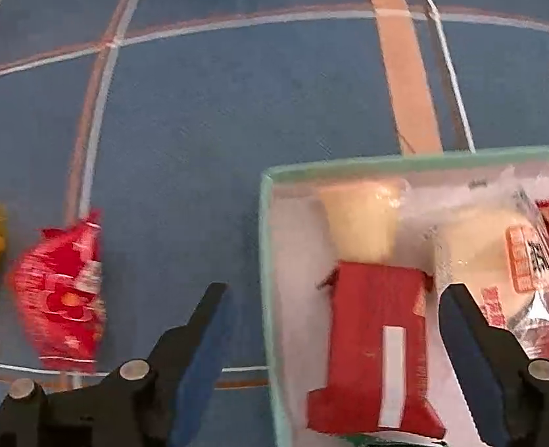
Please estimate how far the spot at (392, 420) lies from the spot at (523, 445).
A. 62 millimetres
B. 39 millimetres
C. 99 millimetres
C
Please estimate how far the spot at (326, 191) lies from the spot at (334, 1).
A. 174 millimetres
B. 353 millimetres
A
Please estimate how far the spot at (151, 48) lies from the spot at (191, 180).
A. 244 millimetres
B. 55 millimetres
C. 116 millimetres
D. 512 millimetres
C
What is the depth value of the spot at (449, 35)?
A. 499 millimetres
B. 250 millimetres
B
